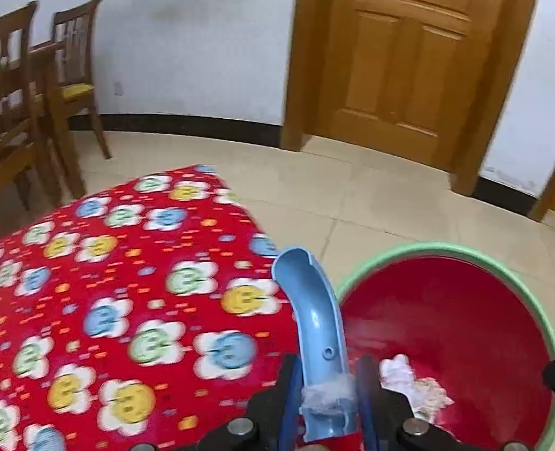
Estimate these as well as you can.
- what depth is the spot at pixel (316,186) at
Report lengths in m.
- 1.41 m.
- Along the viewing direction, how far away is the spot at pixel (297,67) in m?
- 1.40 m.
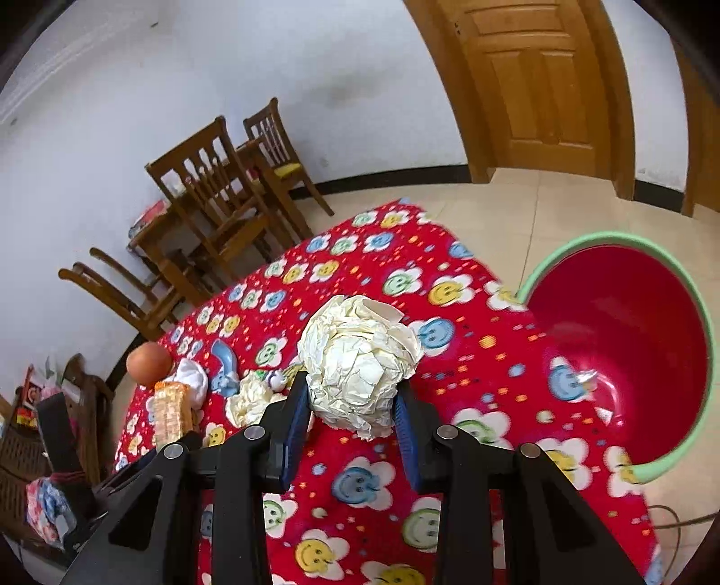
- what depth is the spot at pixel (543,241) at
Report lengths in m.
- 0.92 m.
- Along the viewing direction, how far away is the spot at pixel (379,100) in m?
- 1.30 m.
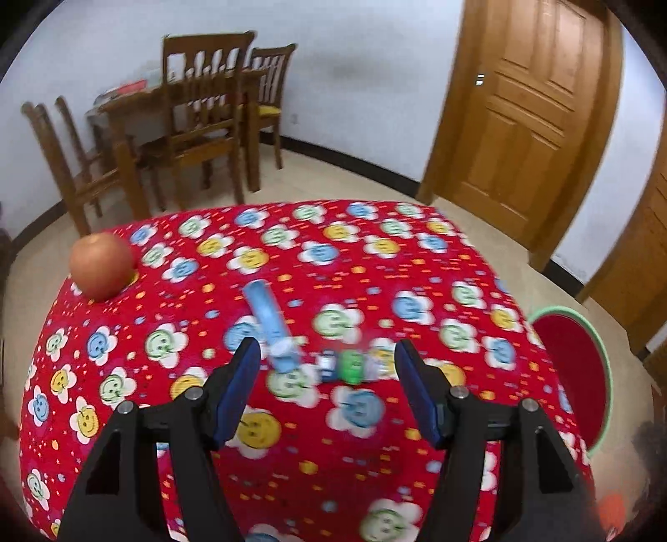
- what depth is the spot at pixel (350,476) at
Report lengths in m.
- 0.12 m.
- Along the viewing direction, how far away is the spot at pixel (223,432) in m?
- 0.07 m.
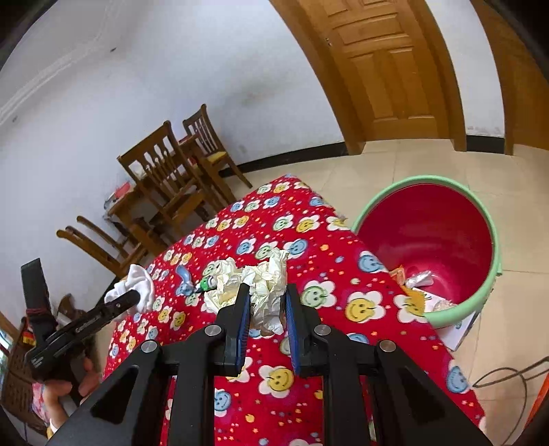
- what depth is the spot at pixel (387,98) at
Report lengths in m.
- 1.19 m.
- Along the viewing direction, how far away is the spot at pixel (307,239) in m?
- 0.29 m.
